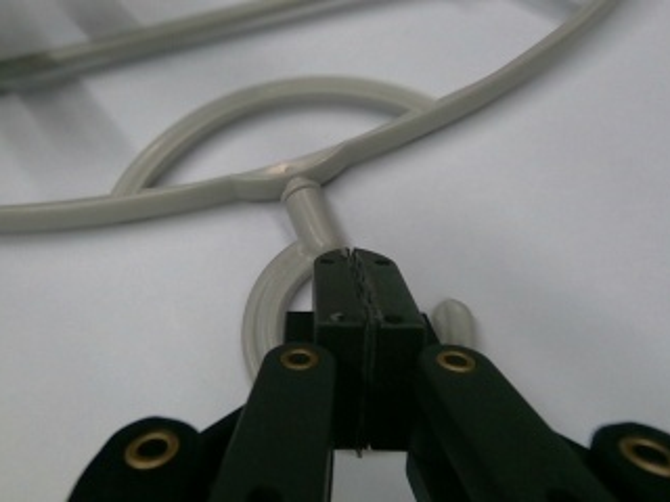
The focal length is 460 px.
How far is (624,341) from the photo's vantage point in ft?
0.44

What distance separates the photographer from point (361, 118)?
0.18 meters

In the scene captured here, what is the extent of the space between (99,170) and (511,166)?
6.04 inches

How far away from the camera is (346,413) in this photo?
0.08 metres

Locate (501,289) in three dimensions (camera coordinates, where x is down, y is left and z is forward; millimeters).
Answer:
(12, -50, 142)

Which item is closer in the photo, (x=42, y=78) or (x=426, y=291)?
(x=426, y=291)

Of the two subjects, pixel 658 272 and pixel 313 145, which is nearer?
pixel 658 272

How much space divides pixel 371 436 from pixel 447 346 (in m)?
0.02

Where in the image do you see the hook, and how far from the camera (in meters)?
(275,300), 0.129 meters

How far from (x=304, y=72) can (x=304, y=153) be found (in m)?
0.05

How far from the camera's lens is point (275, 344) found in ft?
0.40

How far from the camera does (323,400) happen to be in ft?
0.20

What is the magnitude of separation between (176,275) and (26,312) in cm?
4.9

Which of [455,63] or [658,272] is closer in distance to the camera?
[658,272]

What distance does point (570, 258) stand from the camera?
0.15 meters

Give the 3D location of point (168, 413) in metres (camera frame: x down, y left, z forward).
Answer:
(0.045, 0.046, 0.123)

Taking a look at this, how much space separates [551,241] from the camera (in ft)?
0.49

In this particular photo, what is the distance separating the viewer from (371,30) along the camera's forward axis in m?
0.21
